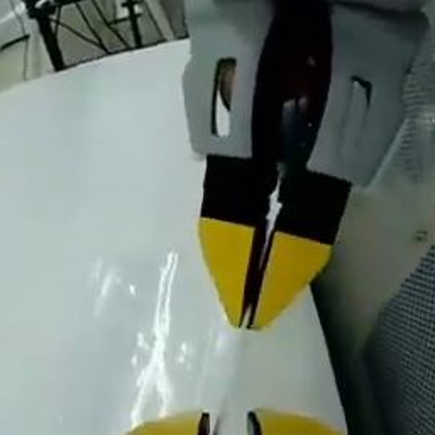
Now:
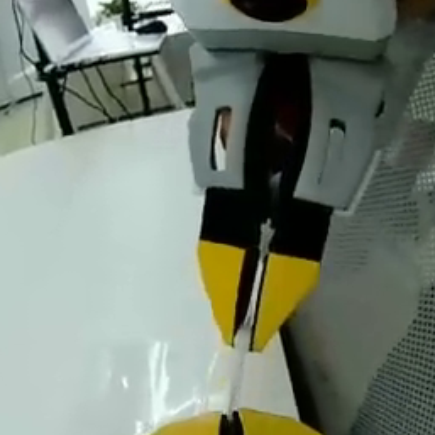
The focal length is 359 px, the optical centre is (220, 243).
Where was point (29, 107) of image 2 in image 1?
[16, 49]
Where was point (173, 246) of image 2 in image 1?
[180, 178]
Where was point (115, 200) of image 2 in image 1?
[115, 133]
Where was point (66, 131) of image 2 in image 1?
[59, 67]
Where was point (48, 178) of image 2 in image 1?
[41, 115]
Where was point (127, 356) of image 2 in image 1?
[138, 295]
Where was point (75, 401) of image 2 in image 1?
[84, 348]
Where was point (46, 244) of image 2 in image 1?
[43, 182]
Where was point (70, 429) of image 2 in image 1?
[80, 378]
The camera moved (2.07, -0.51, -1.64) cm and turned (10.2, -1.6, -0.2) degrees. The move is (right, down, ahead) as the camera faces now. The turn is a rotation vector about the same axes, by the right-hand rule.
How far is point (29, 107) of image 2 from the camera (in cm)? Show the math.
In image 1: (16, 49)
Lens distortion: too large to triangulate
Depth by eye ≈ 416.9 cm
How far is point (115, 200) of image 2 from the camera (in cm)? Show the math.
In image 1: (115, 133)
Lens distortion: too large to triangulate
Depth by eye ≈ 48.9 cm
